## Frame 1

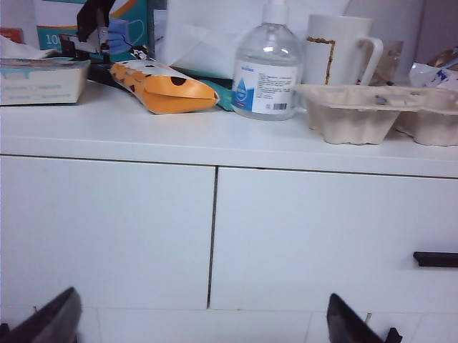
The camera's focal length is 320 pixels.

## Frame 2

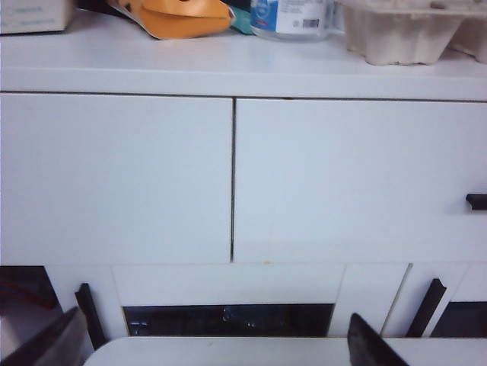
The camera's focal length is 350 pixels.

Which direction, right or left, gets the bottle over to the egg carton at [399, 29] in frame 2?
right
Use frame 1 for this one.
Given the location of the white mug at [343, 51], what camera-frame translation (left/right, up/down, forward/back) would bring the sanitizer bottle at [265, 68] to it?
4.1 inches right / 1.5 inches up / 2.1 inches forward
